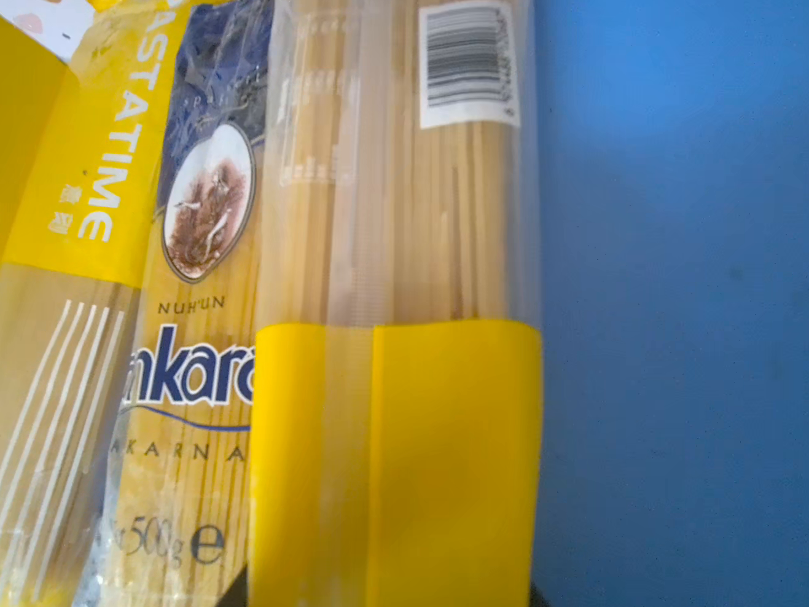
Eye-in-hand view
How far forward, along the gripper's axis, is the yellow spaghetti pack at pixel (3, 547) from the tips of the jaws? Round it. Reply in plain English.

Looking down the gripper's axis, the fingertips are behind the yellow spaghetti pack at pixel (3, 547) by 4 cm.

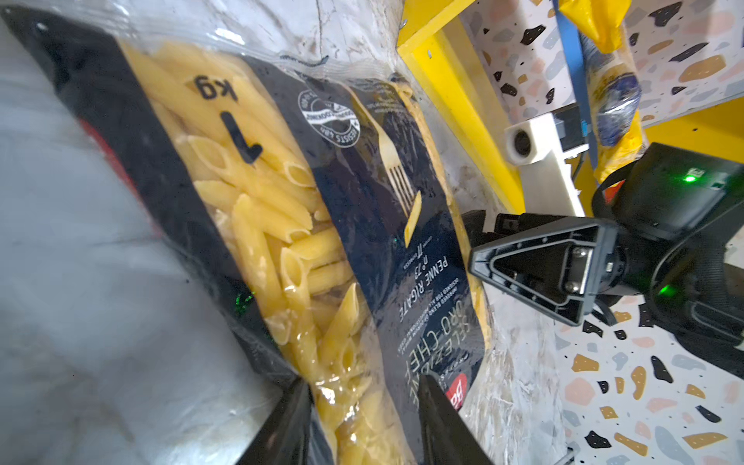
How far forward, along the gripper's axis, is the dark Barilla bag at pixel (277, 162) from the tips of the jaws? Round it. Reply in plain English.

Looking down the gripper's axis, the fingertips are behind the dark Barilla bag at pixel (277, 162) by 5 cm.

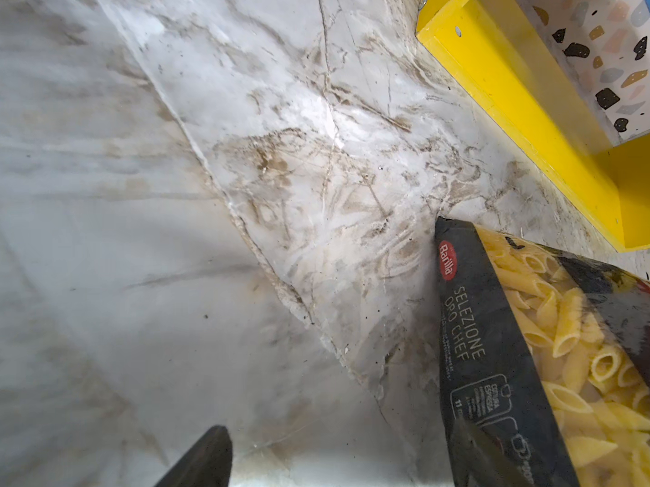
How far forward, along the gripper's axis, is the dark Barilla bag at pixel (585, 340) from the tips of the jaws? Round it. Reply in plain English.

Looking down the gripper's axis, the fingertips are behind the dark Barilla bag at pixel (585, 340) by 7 cm.

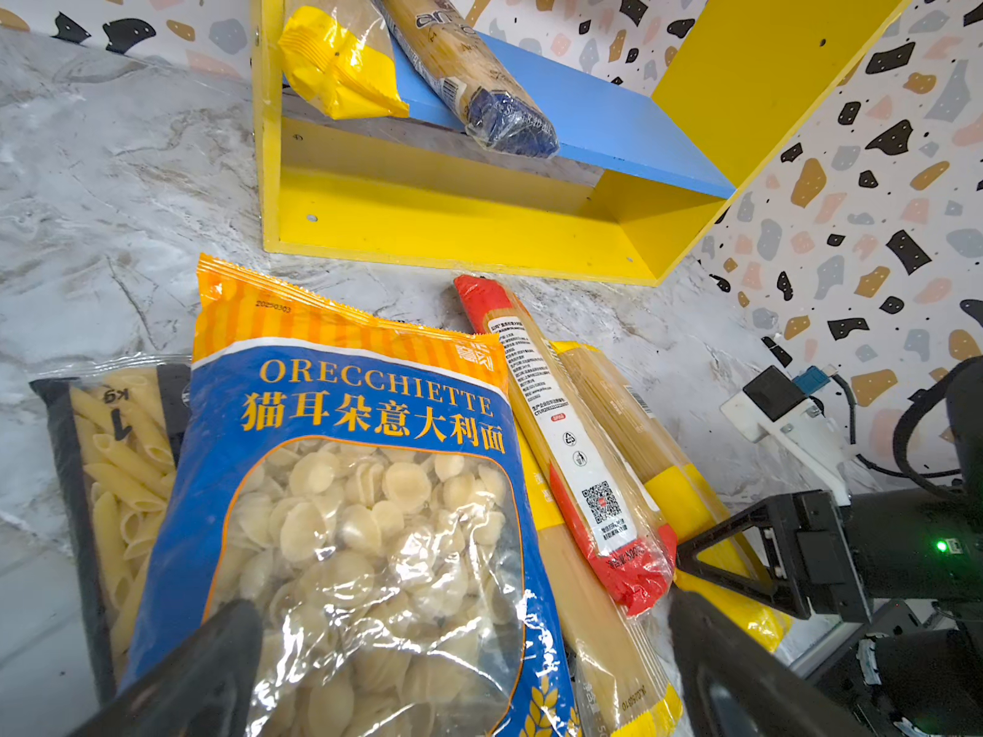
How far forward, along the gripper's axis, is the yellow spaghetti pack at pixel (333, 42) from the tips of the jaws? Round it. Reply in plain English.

Looking down the gripper's axis, the fingertips are behind the yellow spaghetti pack at pixel (333, 42) by 23 cm.

